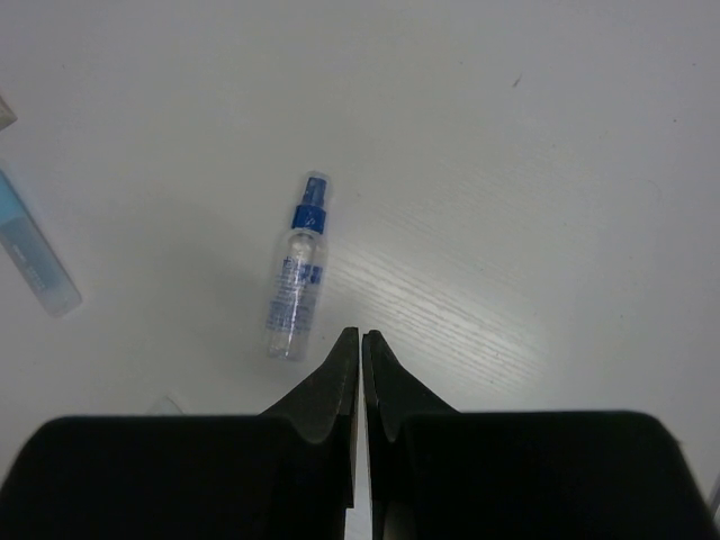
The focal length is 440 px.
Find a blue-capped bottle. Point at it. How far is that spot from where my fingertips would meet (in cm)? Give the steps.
Where the fingertips would meet: at (359, 340), depth ≈ 14.9 cm
Blue-capped bottle: at (298, 276), depth ≈ 29.5 cm
Forward = object depth - fingertip depth = 29.5 - 14.9 = 14.6 cm
Right of the fingertips ≈ -4.3 cm
Down from the fingertips ≈ -2.1 cm
Straight-line distance = √(forward² + right² + down²) = √(14.6² + (-4.3)² + (-2.1)²) = 15.4 cm
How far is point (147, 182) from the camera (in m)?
0.323
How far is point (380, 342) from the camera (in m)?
0.129
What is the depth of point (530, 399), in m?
0.325
